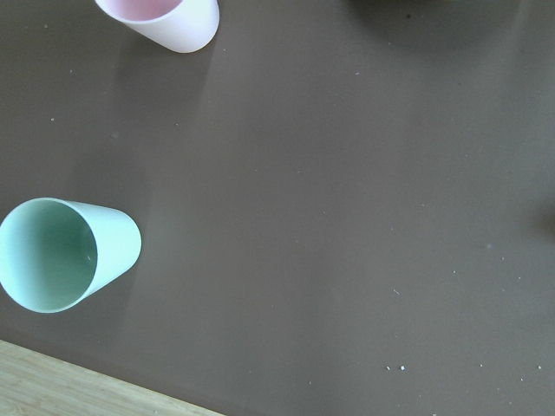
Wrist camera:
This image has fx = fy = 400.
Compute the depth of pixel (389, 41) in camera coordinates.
31.3 cm
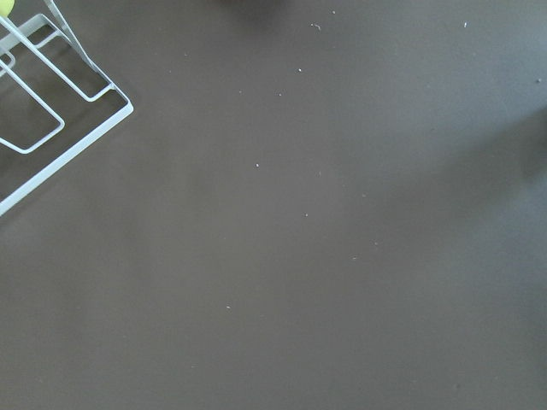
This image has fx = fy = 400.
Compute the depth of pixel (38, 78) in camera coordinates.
37.3 cm
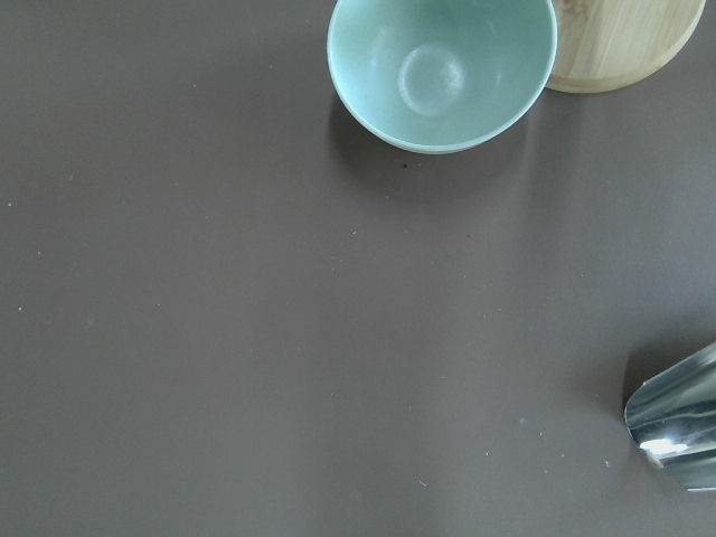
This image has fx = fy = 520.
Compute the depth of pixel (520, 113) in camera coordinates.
29.6 cm
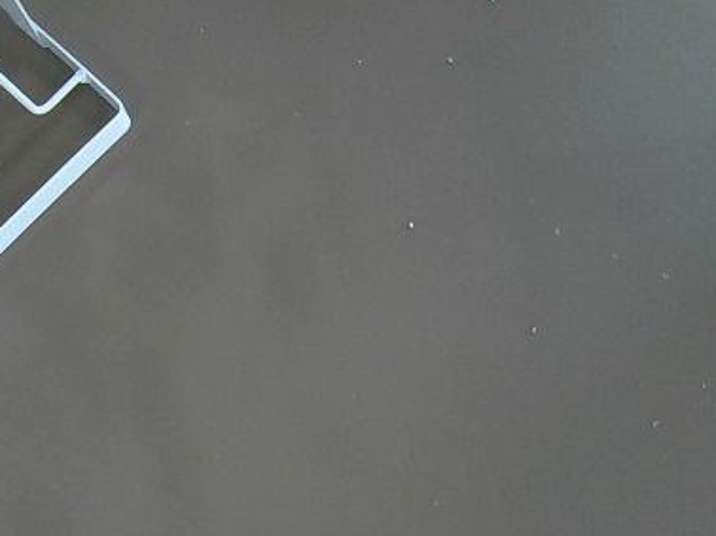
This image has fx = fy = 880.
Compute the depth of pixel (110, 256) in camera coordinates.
36.4 cm
